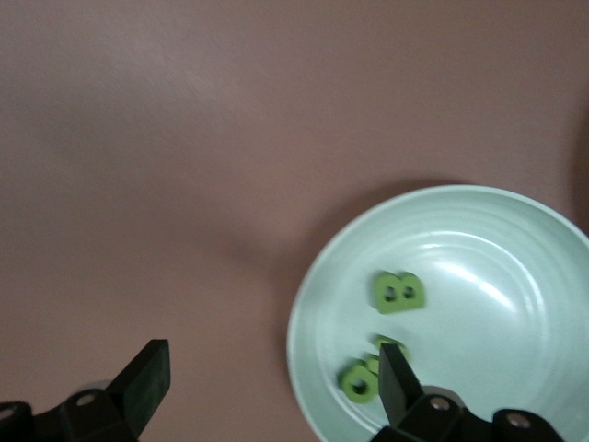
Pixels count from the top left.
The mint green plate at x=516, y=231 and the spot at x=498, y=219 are 1.4 cm apart.
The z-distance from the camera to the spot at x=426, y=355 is 23.3 cm.
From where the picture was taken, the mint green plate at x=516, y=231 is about 21.2 cm away.
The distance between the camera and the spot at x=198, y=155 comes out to 23.2 cm.
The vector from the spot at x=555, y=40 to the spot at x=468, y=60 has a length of 5.2 cm.
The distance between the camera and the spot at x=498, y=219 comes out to 21.0 cm.
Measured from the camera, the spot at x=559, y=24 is 21.4 cm away.
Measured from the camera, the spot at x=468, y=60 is 21.8 cm away.
